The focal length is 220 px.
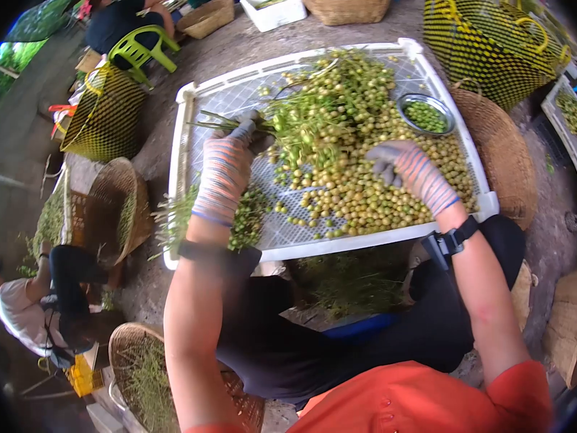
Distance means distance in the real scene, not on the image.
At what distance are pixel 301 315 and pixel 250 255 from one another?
52.2 cm

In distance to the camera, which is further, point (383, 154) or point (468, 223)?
point (383, 154)

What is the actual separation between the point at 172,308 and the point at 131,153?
1280 mm

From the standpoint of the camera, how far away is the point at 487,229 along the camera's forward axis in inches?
9.70

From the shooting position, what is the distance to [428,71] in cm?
44.5

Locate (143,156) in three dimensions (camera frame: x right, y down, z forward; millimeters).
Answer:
(-879, -364, 1099)

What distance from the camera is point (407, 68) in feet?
1.66

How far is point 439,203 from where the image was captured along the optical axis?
26.6 cm

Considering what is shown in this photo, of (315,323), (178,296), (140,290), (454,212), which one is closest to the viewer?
(178,296)

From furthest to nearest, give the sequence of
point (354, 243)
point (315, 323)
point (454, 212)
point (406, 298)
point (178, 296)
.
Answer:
point (315, 323) > point (406, 298) > point (354, 243) > point (454, 212) > point (178, 296)

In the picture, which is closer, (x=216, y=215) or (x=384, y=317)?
(x=216, y=215)

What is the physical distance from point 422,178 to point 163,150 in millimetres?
1243

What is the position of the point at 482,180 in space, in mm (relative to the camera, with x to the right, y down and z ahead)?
(457, -87, 369)

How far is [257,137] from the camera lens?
0.32m

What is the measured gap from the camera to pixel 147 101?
114.6 cm

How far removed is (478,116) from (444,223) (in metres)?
0.75

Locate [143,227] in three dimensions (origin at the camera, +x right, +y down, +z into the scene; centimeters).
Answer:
(-67.6, 5.1, 87.7)

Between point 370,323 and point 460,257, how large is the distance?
31.3cm

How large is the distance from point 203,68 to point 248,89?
94.0cm

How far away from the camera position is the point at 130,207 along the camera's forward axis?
0.96 m

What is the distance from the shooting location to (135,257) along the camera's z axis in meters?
0.96

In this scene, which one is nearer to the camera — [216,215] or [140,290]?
[216,215]

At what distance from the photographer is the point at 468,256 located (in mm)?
235
